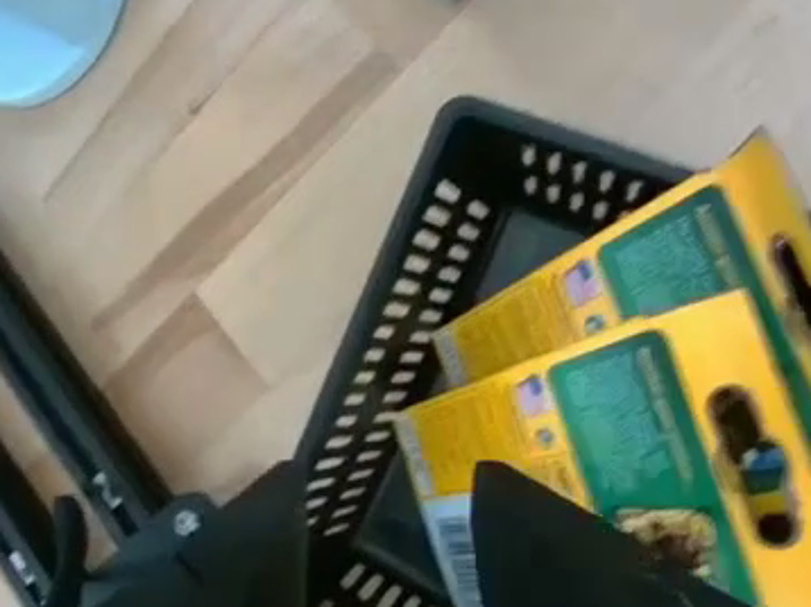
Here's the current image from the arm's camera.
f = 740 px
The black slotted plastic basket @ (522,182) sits 12 centimeters from the gripper's fingertips.
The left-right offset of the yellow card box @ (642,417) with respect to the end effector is 6 centimeters right.
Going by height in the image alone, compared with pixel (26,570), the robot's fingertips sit higher.
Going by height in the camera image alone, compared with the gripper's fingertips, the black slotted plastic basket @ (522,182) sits higher.
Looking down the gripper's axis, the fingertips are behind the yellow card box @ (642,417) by 5 centimeters.
